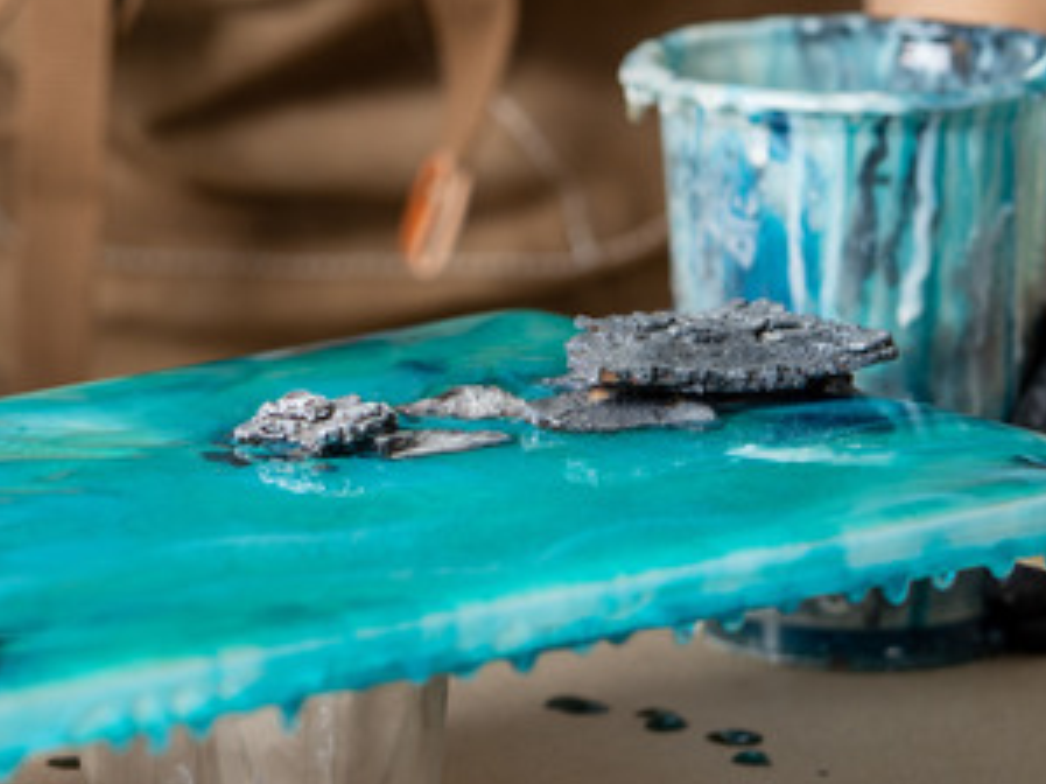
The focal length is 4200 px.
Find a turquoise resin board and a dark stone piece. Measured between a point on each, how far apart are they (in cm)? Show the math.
Turquoise resin board: pixel (78, 593), depth ≈ 75.8 cm
Dark stone piece: pixel (722, 351), depth ≈ 86.4 cm
Gap in the image plane ≈ 13.6 cm
Depth gap = 86.4 - 75.8 = 10.6 cm
Total distance = √(gap in the image plane² + depth gap²) = √(13.6² + 10.6²) = 17.2 cm
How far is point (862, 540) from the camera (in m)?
0.788
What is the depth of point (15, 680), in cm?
72.0
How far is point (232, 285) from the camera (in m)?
1.202
